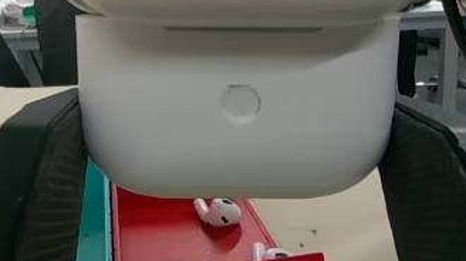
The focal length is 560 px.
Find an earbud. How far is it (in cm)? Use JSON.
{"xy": [222, 213], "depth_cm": 31.2}
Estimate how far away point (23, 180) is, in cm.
6.8
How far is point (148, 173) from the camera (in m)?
0.088
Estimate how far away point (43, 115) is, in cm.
8.6
